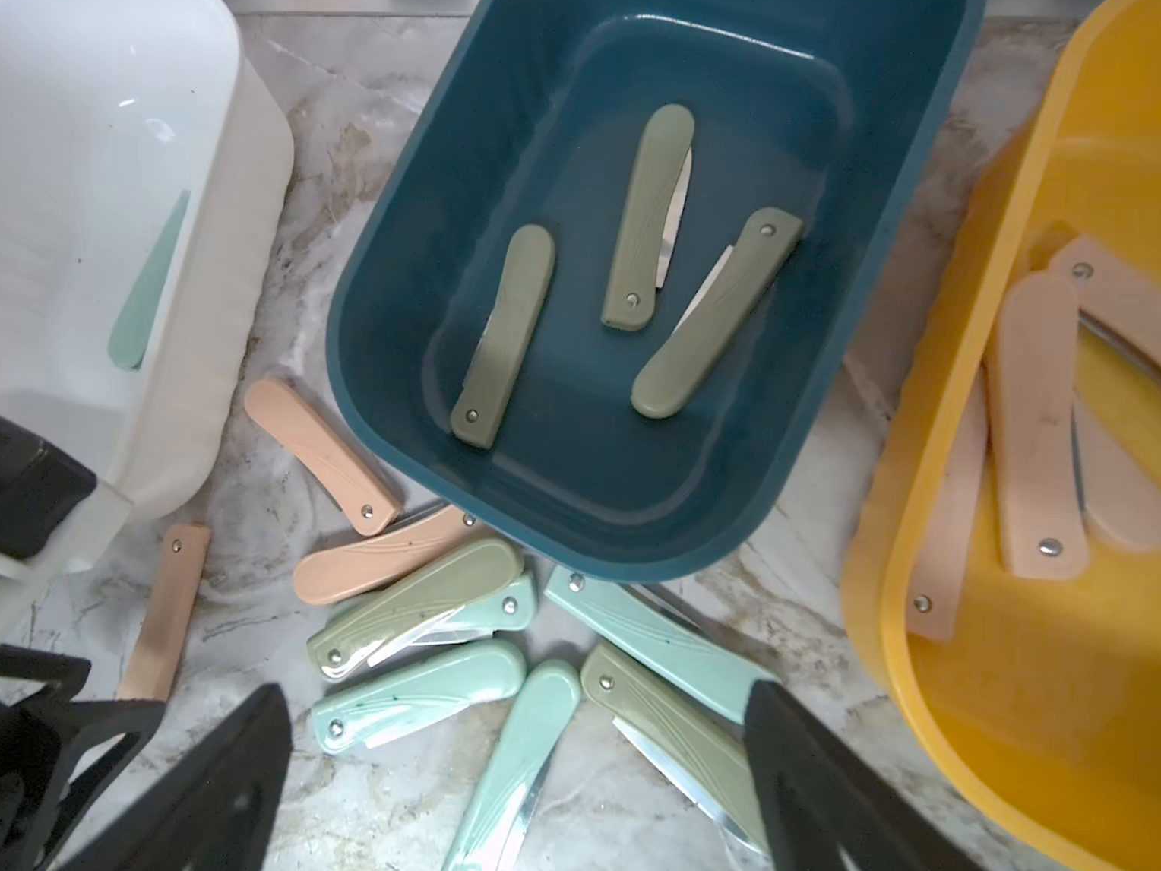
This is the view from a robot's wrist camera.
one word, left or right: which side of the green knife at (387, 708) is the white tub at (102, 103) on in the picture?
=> left
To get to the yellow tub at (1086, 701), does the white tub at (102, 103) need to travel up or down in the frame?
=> down
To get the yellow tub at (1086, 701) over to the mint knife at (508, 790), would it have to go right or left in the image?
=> left
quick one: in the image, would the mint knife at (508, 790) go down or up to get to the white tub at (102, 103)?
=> up
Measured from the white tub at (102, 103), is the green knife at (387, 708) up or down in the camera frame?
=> down
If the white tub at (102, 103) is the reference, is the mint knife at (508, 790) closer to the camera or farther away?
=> closer
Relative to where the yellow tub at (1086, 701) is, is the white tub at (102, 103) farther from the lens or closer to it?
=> farther
